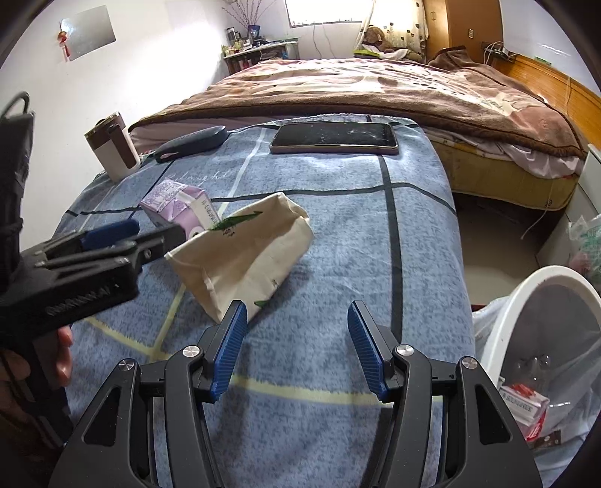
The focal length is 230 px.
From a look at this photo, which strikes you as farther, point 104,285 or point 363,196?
point 363,196

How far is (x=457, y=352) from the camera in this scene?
0.320 feet

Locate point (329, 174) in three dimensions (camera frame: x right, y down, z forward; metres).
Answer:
(0.035, -0.073, 0.216)

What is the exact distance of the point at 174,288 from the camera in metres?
0.168

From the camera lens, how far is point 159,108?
50.35 inches

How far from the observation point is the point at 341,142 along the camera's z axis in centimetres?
25.2

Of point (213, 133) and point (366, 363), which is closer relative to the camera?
point (366, 363)

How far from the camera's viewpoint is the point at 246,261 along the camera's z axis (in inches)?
5.68

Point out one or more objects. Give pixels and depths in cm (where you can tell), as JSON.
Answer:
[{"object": "brown blanket", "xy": [376, 86], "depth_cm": 66.4}, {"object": "dark phone", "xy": [334, 139], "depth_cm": 25.9}, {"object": "dark blue case", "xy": [192, 145], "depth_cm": 31.6}, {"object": "cream cloth pouch", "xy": [244, 252], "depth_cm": 14.4}, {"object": "brown-and-white cup", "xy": [113, 150], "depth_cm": 29.2}, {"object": "white bin", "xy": [533, 330]}]

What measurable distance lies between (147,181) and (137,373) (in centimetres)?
33.9

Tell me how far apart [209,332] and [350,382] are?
0.077m

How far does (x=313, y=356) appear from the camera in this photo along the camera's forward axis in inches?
4.70

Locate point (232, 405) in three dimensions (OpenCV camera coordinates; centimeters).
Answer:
(-3.5, 8.9, 10.7)

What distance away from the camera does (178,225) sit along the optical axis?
143mm

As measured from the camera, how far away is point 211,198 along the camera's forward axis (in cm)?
23.3

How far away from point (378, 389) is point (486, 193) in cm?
75.6

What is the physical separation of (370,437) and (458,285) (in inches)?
4.24

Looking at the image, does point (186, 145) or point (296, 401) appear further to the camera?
point (186, 145)
